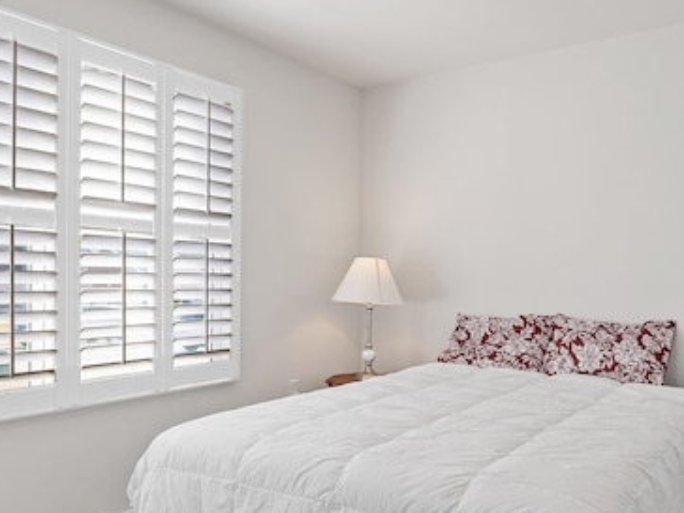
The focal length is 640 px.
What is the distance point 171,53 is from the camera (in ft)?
11.0

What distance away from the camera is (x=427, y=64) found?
409 centimetres

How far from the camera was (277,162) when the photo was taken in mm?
3904

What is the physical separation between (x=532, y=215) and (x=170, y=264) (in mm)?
2042

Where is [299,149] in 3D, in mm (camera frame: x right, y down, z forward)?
(-244, -655, 4064)

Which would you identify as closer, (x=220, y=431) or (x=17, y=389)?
(x=220, y=431)

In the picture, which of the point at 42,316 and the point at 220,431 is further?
the point at 42,316

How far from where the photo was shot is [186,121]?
338 centimetres

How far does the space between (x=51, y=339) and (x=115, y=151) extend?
871mm

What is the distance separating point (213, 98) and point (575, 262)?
217cm

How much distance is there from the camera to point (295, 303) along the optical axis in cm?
403

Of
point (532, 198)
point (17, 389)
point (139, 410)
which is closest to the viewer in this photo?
point (17, 389)

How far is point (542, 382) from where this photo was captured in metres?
3.02

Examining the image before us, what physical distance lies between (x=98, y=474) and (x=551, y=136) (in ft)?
9.66

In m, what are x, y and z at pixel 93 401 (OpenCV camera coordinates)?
(-1.06, 0.63, 2.94)

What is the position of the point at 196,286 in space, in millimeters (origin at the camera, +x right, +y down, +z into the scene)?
(-722, 157, 3384)

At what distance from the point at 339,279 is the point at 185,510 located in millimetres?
2466

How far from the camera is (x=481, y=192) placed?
3.98m

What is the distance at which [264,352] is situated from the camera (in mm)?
3792

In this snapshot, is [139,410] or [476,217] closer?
[139,410]

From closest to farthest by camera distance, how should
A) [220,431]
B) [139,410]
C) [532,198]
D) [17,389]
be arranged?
1. [220,431]
2. [17,389]
3. [139,410]
4. [532,198]

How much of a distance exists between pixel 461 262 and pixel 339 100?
1.37m

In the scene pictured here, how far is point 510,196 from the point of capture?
385 cm
